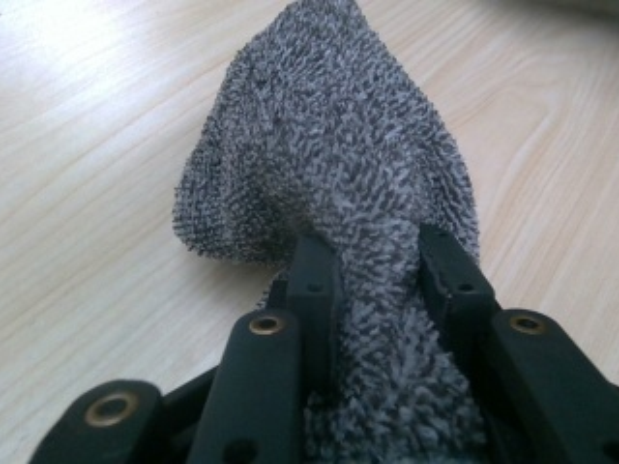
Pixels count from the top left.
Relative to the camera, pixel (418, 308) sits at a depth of 7.3 cm.
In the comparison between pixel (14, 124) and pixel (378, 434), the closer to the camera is pixel (378, 434).
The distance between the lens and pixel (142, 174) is 17.5 cm.
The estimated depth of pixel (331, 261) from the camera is 7.5 cm.
